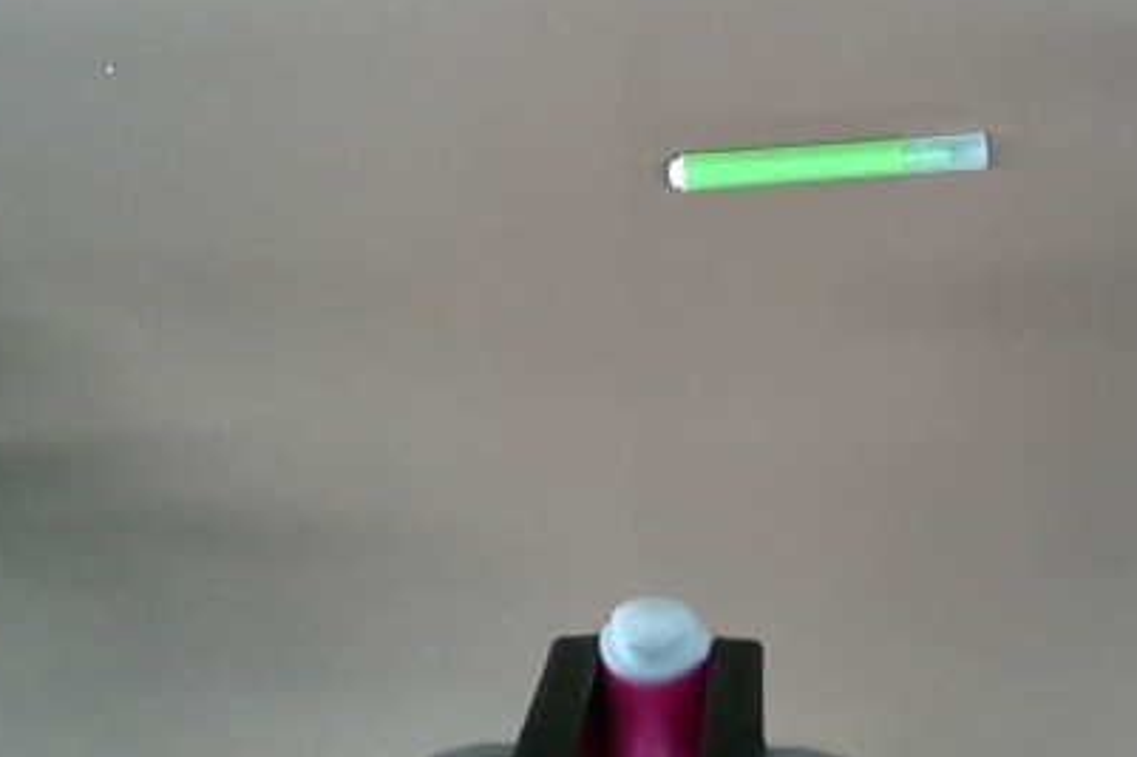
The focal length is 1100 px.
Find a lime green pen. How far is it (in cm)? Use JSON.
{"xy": [701, 171], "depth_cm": 47.0}
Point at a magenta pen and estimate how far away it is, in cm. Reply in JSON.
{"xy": [656, 645], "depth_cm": 14.5}
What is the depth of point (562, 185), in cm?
47.8
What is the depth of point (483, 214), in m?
0.48
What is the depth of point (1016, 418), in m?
0.51
